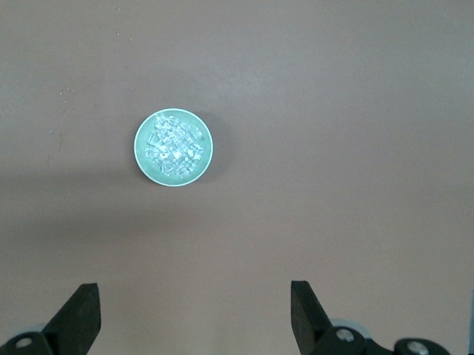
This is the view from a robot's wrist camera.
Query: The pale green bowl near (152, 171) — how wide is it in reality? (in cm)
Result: about 13.7 centimeters
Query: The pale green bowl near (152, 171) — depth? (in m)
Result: about 0.605 meters
